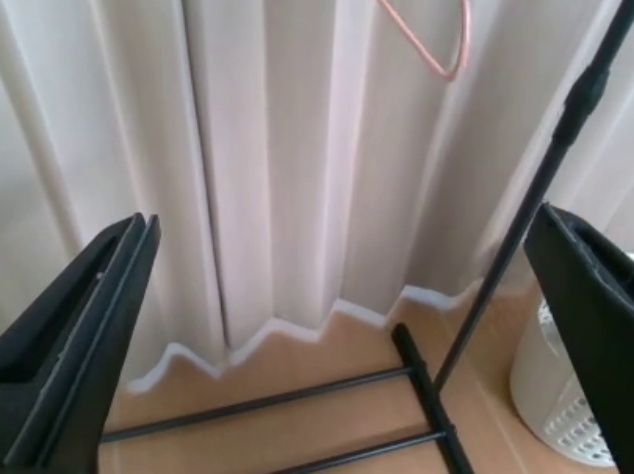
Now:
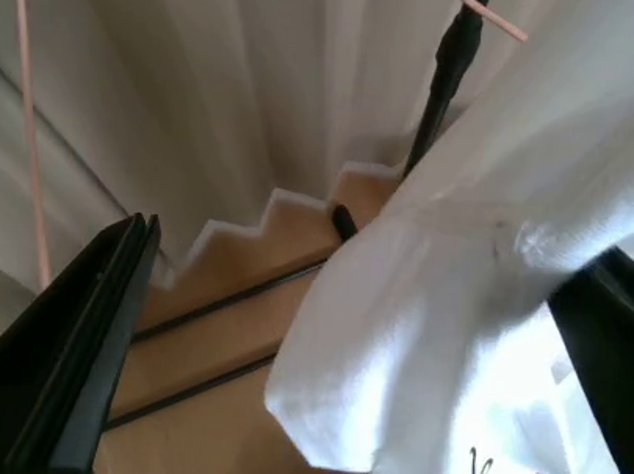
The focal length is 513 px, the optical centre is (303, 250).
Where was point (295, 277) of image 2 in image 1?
[352, 384]
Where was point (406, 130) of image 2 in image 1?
[477, 255]
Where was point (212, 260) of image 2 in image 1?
[269, 357]
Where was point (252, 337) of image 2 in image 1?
[301, 439]
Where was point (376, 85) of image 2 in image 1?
[454, 203]
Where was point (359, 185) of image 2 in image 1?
[419, 312]
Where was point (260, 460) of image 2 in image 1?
out of view
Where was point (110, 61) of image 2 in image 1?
[260, 119]
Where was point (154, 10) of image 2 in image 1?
[314, 77]
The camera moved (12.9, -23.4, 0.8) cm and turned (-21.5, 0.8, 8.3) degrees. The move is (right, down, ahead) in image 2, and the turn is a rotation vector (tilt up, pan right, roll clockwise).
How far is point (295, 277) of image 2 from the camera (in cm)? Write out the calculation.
Same point in image 1: (352, 384)
Lens distortion: small
Without the rotation = (352, 384) rotated by (21.5, -0.8, -8.3) degrees = (348, 181)
Parallax in y = 181 - 277 = -96 px
Pixels from centre = 181 - 250 = -69 px
Depth = (focal length · move down - pixels from centre · move ahead) / parallax = (513 · (-23.4) - (-69) · 0.8) / (-96) = (-12004.2 - (-55.2)) / (-96) = -11949 / (-96) = 124.5 cm
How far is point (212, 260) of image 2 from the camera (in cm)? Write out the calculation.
Same point in image 1: (269, 357)
Lens distortion: small
Without the rotation = (269, 357) rotated by (21.5, -0.8, -8.3) degrees = (264, 167)
Parallax in y = 167 - 260 = -93 px
Pixels from centre = 167 - 250 = -83 px
Depth = (focal length · move down - pixels from centre · move ahead) / parallax = (513 · (-23.4) - (-83) · 0.8) / (-93) = (-12004.2 - (-66.4)) / (-93) = -11937.8 / (-93) = 128.4 cm
